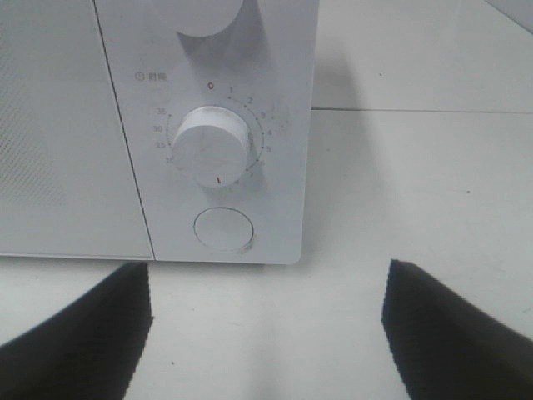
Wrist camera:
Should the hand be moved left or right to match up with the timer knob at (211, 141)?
left

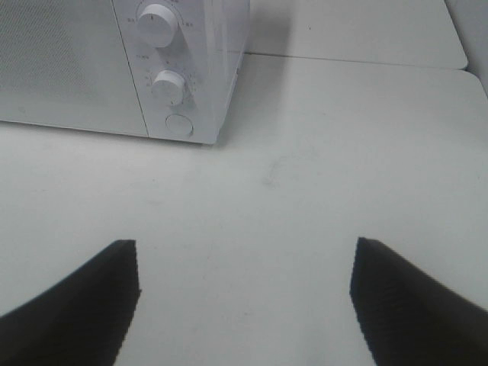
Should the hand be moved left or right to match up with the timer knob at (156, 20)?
left

